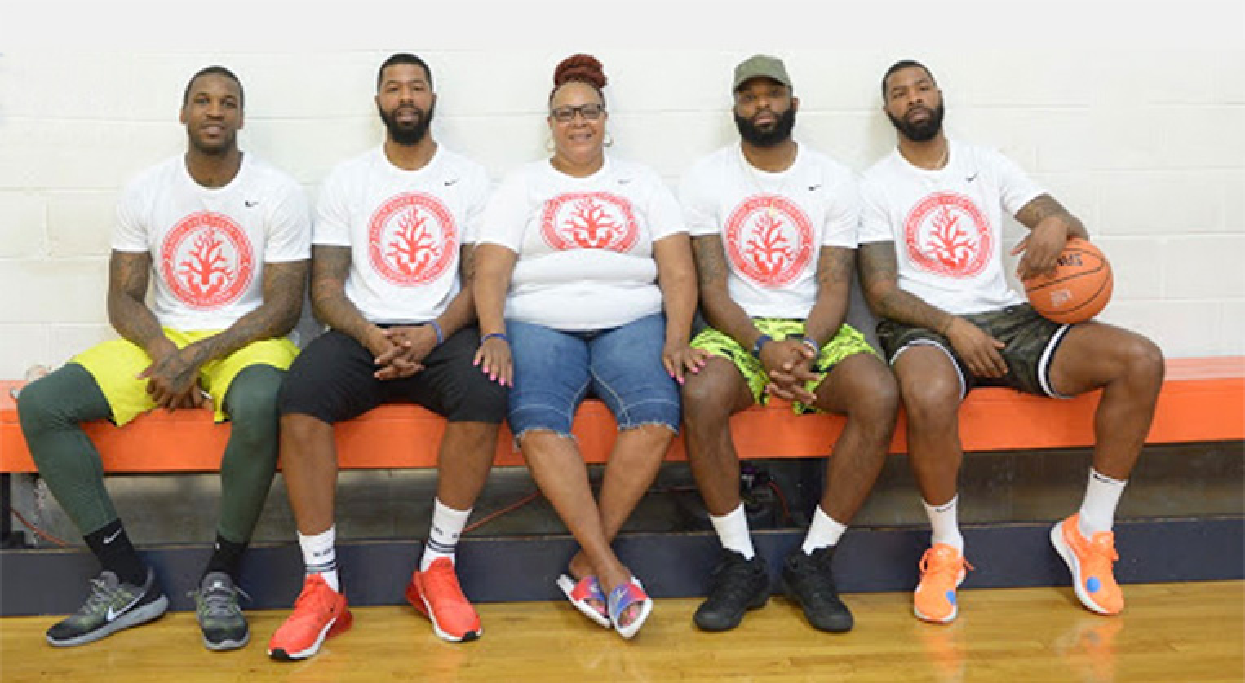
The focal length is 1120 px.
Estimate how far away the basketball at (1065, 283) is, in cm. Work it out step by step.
Edge pixels: (1040, 315), (1106, 256)
Real span ≈ 22.2 cm
Apparent span = √((1106 − 1040)² + (315 − 256)²) = 89 px
Distance = focal length × real span / apparent span = 1120 × 22.2 / 89 = 279.4 cm
